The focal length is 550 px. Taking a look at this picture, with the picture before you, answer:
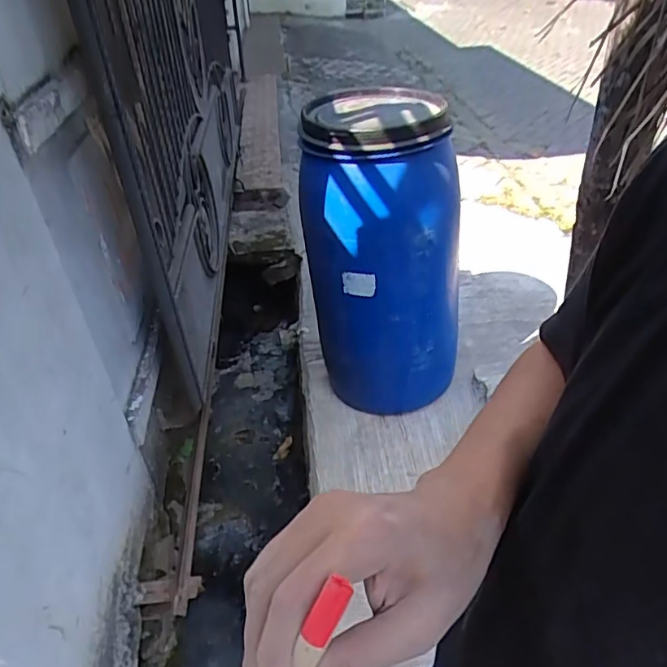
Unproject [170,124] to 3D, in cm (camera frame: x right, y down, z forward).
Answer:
(-52.6, -67.3, 177.5)

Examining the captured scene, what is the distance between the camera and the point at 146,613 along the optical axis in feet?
4.879

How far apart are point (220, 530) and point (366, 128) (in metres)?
1.456

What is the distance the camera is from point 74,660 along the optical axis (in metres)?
1.090

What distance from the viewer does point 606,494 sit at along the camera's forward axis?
26.5 centimetres

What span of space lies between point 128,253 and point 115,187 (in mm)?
248

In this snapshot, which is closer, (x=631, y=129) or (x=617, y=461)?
(x=617, y=461)

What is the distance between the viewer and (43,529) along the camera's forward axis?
104.1 cm

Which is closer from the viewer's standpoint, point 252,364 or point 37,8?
point 37,8

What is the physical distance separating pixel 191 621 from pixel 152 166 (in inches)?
53.96

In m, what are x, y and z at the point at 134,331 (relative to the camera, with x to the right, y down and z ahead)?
(-0.597, -0.006, 1.651)

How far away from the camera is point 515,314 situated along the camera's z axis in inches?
94.43

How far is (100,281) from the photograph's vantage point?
141.2 centimetres

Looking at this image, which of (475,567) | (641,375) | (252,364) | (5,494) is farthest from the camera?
(252,364)

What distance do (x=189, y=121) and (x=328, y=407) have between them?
48.69 inches

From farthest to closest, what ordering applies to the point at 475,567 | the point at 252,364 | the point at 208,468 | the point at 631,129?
1. the point at 252,364
2. the point at 208,468
3. the point at 631,129
4. the point at 475,567

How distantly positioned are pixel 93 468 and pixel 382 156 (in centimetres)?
103.3

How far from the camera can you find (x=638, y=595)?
0.247 meters

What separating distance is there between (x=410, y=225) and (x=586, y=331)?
1.188 meters

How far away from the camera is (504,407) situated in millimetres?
419

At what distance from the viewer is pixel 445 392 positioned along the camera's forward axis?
195.4 centimetres

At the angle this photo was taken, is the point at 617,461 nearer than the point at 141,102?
Yes

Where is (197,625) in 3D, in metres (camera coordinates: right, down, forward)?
(-0.425, 0.910, 1.716)
